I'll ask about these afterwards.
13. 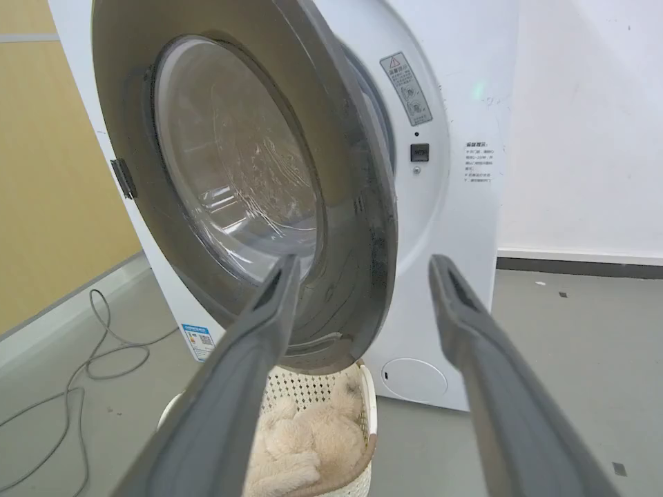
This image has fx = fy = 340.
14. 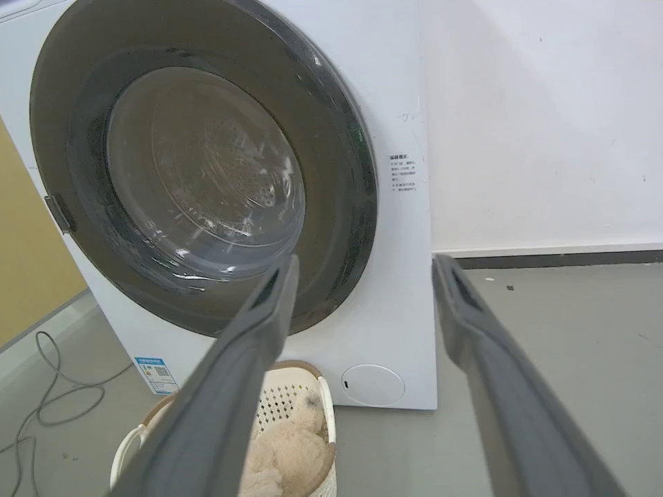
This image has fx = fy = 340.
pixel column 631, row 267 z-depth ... 88.0 centimetres
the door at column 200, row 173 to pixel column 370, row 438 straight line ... 54.7 centimetres
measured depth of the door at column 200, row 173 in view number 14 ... 54.4 centimetres
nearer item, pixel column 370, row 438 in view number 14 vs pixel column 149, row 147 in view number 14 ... pixel column 149, row 147 in view number 14
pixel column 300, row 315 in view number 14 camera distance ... 51.0 centimetres
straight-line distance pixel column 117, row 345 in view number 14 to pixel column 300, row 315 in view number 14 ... 80.5 centimetres
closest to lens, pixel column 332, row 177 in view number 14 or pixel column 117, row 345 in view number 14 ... pixel column 332, row 177 in view number 14
